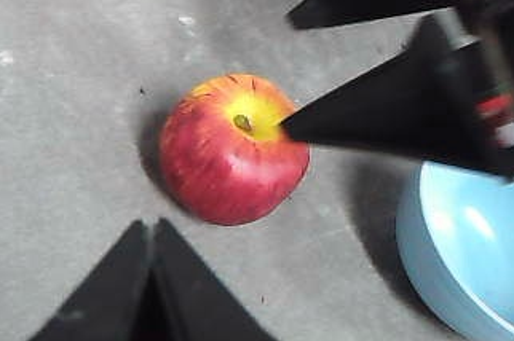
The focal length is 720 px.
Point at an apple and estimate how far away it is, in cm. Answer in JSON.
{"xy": [233, 150], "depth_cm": 33.7}
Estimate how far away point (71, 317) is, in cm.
8.8
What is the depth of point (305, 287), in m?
0.383
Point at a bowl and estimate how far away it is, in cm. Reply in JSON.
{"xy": [505, 255], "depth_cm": 42.3}
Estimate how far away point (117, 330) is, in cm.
8.7
